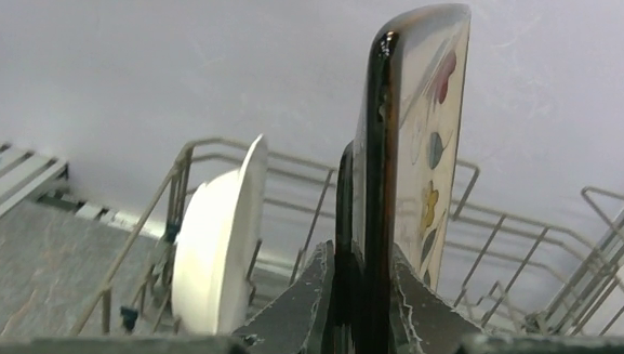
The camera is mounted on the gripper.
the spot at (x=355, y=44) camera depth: 51.6 centimeters
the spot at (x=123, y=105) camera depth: 60.1 centimeters
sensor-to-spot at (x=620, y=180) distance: 53.2 centimeters
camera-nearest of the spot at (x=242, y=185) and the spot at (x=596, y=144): the spot at (x=242, y=185)
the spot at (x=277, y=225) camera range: 58.7 centimeters
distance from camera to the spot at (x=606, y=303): 49.9 centimeters
